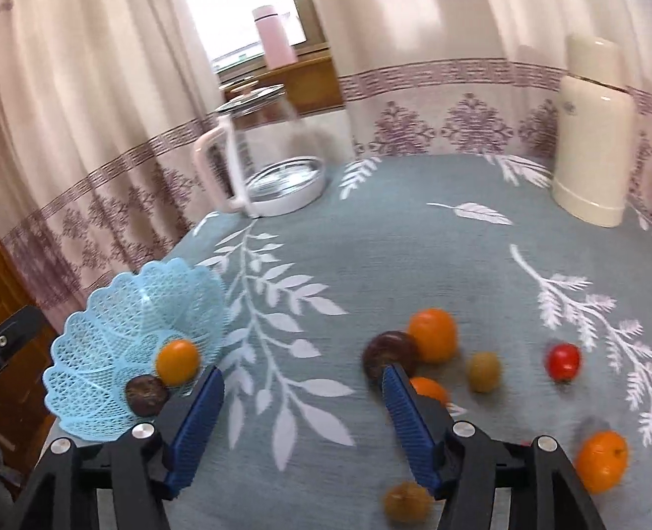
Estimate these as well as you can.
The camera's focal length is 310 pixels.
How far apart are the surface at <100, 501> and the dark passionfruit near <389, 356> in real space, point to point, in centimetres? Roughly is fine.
I get 27 centimetres.
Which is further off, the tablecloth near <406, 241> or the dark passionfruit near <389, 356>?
Farther: the tablecloth
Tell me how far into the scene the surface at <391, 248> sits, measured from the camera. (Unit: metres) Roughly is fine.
The depth is 0.33 metres.
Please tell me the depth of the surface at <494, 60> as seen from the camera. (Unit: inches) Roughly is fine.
Somewhere near 15 inches.
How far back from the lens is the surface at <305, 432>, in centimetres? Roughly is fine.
19 centimetres, roughly.
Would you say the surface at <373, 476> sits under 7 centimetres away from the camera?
No.
